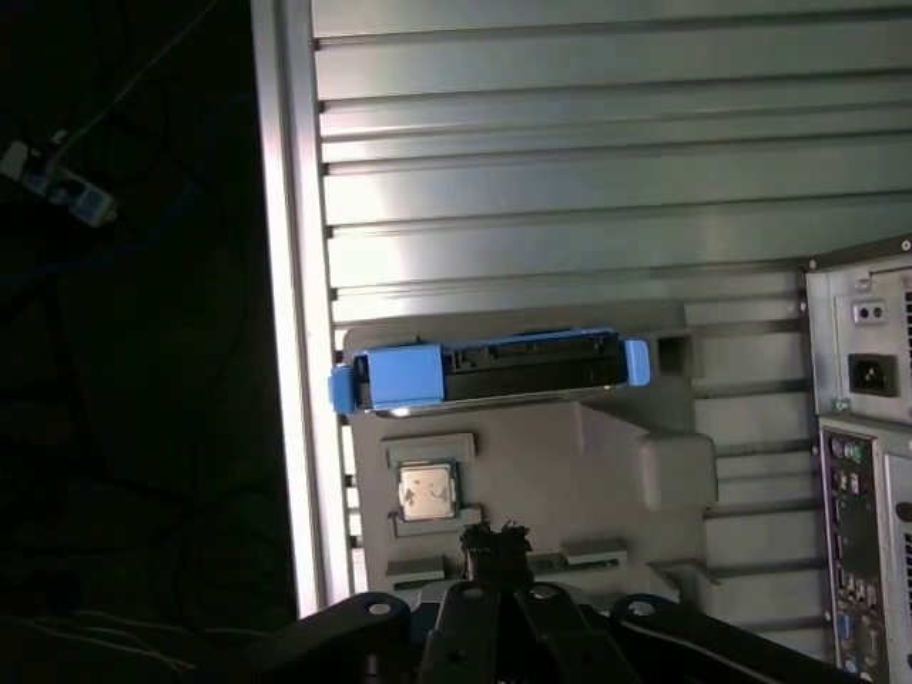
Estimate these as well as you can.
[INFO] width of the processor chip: 3.4 cm
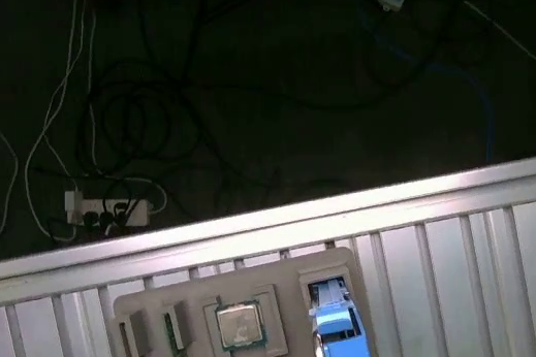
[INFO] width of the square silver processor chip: 3.3 cm
